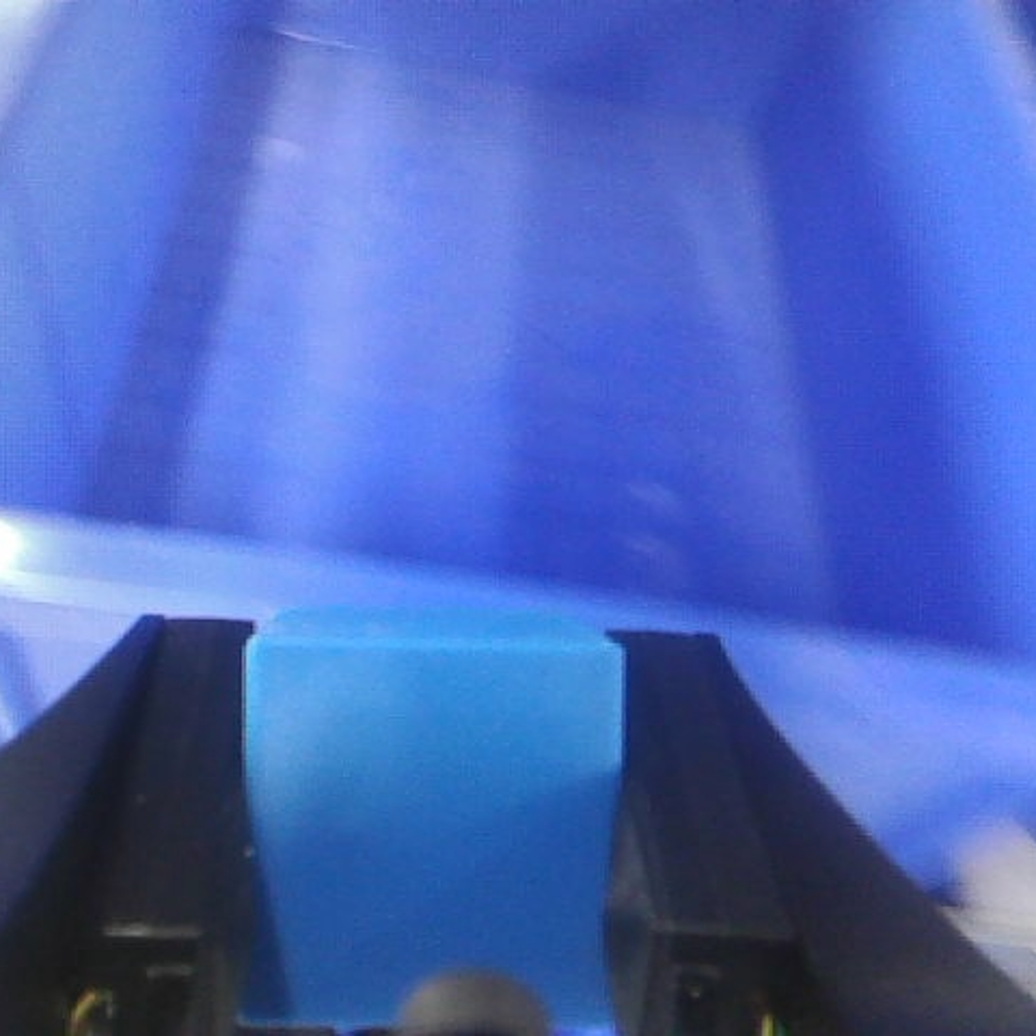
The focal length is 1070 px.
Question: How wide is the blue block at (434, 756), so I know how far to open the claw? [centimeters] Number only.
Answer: 3.2

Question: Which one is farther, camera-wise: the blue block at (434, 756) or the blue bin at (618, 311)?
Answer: blue bin

